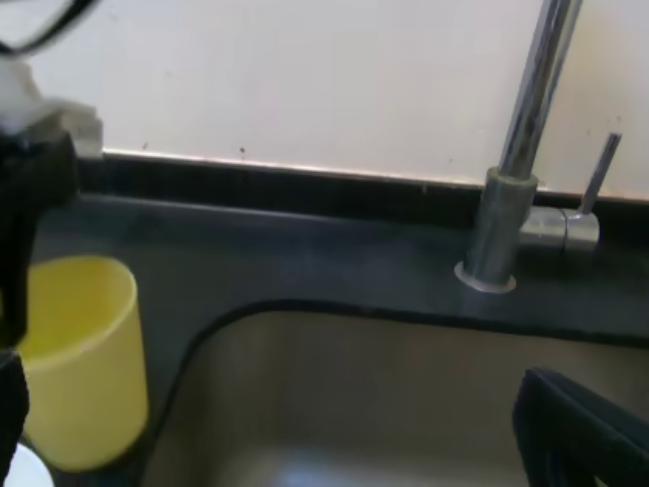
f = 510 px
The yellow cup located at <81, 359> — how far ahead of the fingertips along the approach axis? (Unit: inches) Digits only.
3.1
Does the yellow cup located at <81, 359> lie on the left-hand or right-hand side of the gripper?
left
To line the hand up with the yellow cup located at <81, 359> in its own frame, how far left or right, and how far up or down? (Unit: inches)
left: 3.2, then down: 3.0
